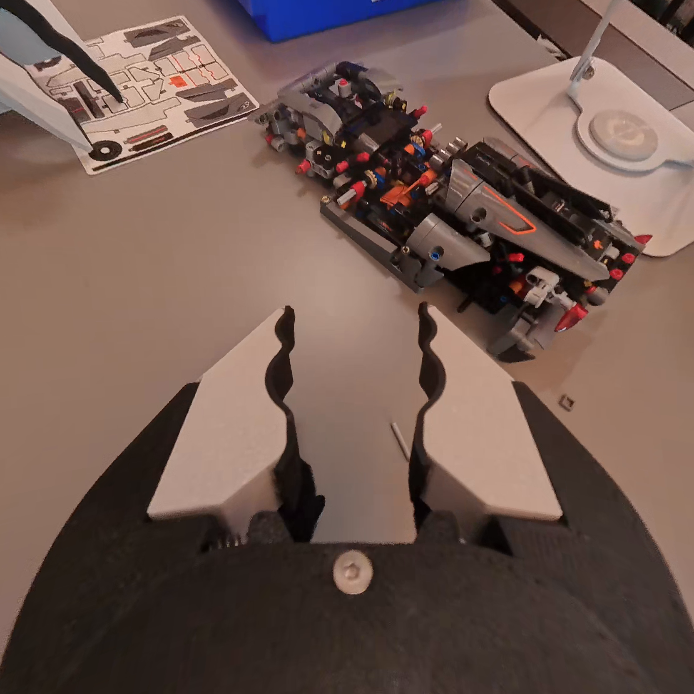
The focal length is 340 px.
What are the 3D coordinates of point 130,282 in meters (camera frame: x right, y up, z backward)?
(-0.144, 0.043, -0.229)

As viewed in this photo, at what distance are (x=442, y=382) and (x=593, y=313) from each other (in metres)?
0.216

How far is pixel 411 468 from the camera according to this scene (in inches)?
3.21

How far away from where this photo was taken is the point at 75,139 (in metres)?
0.246

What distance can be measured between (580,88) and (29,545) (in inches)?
21.61

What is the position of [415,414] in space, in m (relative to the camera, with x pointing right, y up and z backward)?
(0.043, -0.042, -0.207)

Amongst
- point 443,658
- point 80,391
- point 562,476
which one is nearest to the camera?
point 443,658

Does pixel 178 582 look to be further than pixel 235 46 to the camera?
No

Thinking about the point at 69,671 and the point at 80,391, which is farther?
the point at 80,391

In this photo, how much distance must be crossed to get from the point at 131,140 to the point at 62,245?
0.105m

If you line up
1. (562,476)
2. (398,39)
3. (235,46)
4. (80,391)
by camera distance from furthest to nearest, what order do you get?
(398,39) → (235,46) → (80,391) → (562,476)

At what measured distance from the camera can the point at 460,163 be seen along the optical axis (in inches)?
7.66

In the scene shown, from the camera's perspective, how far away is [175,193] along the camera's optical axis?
0.842ft

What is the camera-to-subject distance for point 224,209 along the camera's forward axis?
0.835 feet

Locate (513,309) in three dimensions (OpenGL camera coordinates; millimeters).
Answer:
(121, 27, -236)

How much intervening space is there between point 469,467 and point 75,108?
1.295ft

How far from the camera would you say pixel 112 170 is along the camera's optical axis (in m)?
0.261

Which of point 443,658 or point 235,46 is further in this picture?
point 235,46

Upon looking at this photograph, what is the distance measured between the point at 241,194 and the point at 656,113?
0.410 metres

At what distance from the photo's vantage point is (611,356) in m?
0.228

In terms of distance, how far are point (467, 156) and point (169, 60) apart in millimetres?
298

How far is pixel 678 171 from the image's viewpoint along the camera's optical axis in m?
0.293

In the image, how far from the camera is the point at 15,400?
19.8 cm
